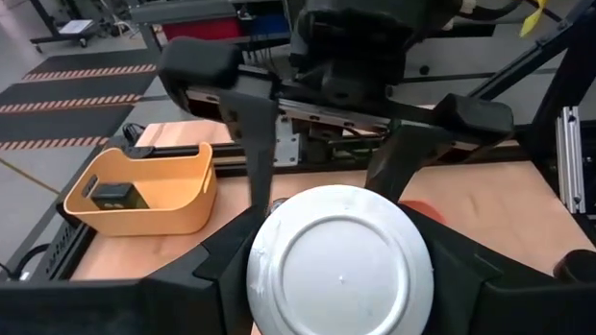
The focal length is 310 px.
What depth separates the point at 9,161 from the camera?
2.042 metres

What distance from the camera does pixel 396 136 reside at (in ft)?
0.535

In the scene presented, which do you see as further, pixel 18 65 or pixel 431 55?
pixel 18 65

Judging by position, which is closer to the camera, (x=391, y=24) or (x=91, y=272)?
(x=391, y=24)

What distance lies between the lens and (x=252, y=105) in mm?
153

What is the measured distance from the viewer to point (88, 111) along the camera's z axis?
238.0 cm

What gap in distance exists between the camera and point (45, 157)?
2.036 metres

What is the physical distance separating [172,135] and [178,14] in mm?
1546

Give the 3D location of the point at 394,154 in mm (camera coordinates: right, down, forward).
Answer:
(50, -7, 160)

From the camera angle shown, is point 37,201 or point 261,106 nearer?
point 261,106

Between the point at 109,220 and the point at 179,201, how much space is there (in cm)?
11.0

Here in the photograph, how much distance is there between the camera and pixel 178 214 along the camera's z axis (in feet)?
1.421

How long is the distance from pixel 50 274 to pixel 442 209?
0.573 metres

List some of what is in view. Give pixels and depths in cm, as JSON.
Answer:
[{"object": "white-lidded jar", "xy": [339, 273], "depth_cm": 7.3}]

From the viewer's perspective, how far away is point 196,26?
6.356 feet

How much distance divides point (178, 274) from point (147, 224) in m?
0.441

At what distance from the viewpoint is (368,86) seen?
0.164 m

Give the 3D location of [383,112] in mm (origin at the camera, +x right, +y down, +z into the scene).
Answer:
(47, -31, 174)
